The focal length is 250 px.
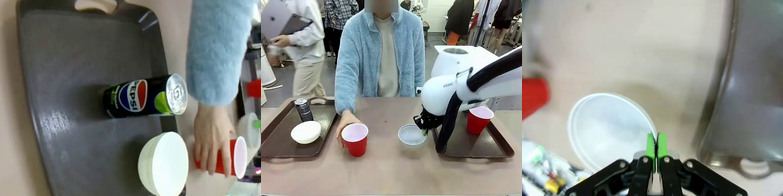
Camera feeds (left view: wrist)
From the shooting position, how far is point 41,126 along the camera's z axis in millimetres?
295

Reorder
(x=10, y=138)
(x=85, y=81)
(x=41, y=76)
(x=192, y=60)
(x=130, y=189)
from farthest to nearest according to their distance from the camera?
(x=192, y=60) > (x=130, y=189) > (x=85, y=81) > (x=41, y=76) > (x=10, y=138)

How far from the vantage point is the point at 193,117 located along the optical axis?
603 millimetres

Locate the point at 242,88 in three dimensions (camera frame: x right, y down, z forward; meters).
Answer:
(0.422, -0.043, 0.901)

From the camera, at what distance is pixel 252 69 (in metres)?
1.045

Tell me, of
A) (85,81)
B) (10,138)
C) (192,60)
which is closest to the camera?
(10,138)

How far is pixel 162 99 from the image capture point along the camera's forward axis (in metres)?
0.299

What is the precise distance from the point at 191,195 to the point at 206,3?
0.422 metres

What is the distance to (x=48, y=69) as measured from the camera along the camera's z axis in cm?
31.1

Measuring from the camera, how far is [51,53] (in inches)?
12.45

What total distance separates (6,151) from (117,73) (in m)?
0.213

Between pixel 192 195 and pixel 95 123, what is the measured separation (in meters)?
0.340

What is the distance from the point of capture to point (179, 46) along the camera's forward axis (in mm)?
585

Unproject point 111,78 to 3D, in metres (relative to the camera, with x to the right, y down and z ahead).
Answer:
(-0.029, -0.031, 0.396)

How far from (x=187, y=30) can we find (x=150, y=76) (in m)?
0.230

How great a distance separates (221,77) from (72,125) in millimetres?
262

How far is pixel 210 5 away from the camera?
0.398m

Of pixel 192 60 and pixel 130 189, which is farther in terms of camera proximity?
pixel 192 60

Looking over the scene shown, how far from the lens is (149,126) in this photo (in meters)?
0.454

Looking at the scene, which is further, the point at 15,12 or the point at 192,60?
the point at 192,60

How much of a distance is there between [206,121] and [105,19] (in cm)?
28.9

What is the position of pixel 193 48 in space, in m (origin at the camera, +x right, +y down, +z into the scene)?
(0.110, -0.087, 0.432)

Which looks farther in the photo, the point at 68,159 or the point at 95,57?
the point at 95,57
